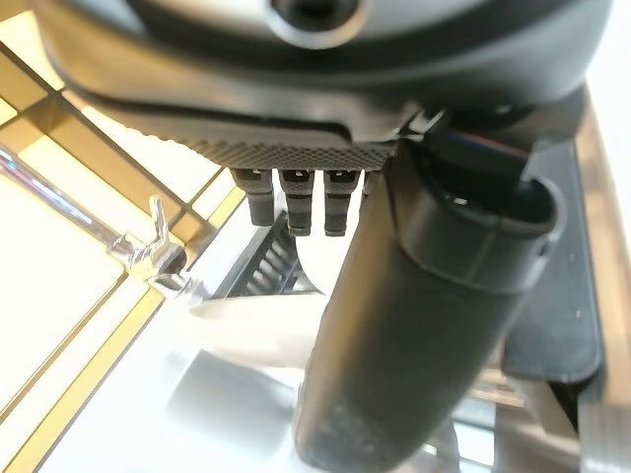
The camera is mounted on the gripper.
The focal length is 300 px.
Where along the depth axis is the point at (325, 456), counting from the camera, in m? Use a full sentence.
From where the picture was taken, the point at (325, 456) is about 0.091 m away.
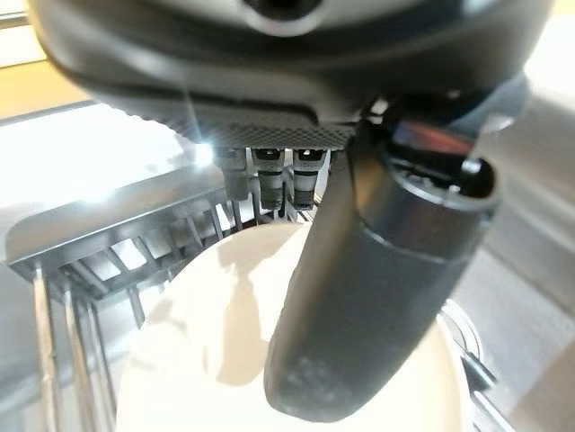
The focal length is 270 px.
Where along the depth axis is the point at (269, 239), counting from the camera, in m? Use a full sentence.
From where the picture was taken, the point at (269, 239) is about 0.210 m away.
